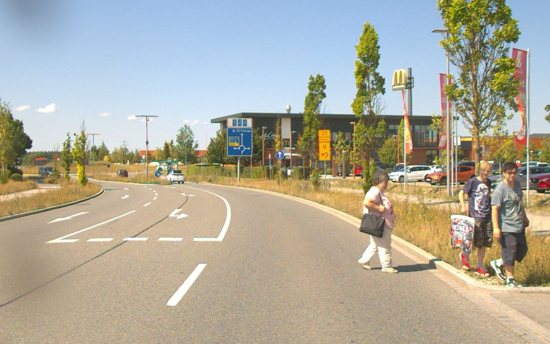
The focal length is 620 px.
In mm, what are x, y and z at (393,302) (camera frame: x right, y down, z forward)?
(1373, 1439, 7316)

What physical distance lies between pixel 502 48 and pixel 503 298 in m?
6.38

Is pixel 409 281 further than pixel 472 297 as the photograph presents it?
Yes

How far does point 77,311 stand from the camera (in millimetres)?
6646

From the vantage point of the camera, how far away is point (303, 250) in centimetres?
1169

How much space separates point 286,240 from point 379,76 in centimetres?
1216

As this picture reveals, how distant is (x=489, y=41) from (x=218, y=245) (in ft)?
21.4

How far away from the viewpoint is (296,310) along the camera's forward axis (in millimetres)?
6785

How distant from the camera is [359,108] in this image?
76.6ft

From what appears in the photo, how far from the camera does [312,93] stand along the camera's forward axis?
3414 cm

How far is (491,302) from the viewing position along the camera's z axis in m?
7.32

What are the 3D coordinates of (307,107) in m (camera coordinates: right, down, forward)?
(1.81, -3.36, 34.34)

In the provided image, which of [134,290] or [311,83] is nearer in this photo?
[134,290]

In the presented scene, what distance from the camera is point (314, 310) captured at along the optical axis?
22.1ft

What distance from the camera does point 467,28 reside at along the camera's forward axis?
12546 millimetres

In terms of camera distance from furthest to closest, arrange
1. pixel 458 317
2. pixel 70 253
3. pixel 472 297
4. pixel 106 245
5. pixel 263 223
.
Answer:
pixel 263 223 → pixel 106 245 → pixel 70 253 → pixel 472 297 → pixel 458 317

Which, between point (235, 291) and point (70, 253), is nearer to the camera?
point (235, 291)

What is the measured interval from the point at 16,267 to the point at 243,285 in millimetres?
3852

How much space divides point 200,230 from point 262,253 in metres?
4.16

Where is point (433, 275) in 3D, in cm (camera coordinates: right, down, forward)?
(233, 145, 929)

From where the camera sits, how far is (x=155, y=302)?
7.19m

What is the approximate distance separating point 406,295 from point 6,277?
5.42 meters

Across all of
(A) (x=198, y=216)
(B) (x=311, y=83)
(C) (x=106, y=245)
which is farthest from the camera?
(B) (x=311, y=83)
